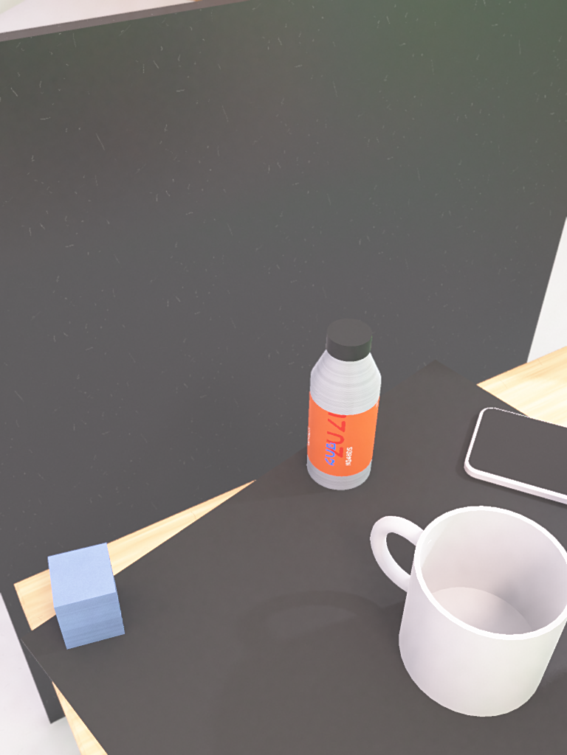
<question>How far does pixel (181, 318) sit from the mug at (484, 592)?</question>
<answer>My estimate is 18.6 inches.</answer>
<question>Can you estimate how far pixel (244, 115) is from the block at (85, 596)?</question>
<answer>About 19.2 inches.</answer>
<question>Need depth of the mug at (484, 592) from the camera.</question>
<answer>Close to 20.8 inches.</answer>
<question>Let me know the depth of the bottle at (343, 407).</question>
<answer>Maybe 21.4 inches.</answer>
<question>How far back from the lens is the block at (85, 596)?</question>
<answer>About 18.7 inches.</answer>
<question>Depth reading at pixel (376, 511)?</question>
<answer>Roughly 23.0 inches from the viewpoint.</answer>
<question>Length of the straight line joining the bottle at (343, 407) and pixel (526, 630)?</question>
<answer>The distance is about 7.2 inches.</answer>
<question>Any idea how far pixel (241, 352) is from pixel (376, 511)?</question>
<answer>Roughly 16.1 inches.</answer>
